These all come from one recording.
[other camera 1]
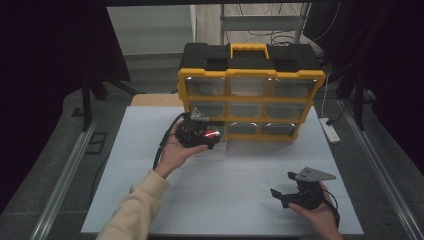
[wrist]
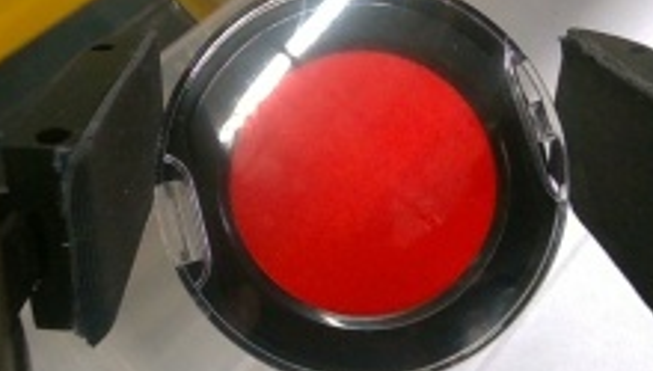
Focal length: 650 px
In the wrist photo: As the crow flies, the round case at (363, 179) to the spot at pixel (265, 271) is 18 mm.
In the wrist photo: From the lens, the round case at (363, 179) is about 88 mm away.
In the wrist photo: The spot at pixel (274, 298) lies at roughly 87 mm from the camera.
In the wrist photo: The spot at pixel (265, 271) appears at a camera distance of 87 mm.
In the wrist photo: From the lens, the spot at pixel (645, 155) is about 85 mm away.
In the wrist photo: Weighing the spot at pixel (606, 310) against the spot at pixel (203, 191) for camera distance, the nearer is the spot at pixel (203, 191).
